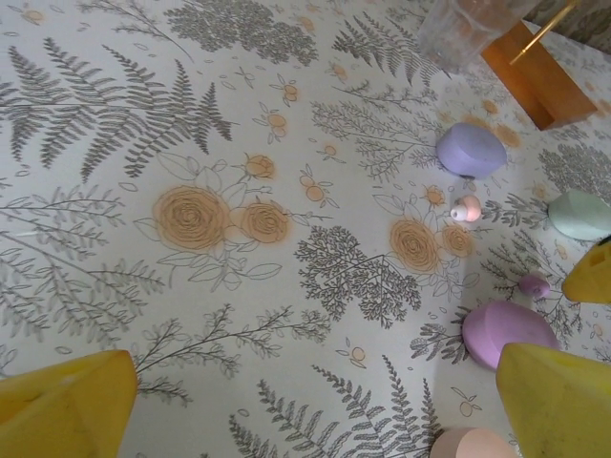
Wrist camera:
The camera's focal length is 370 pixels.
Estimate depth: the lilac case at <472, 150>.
29.3 cm
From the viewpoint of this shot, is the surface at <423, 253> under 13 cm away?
no
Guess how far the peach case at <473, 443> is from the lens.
17.8 cm
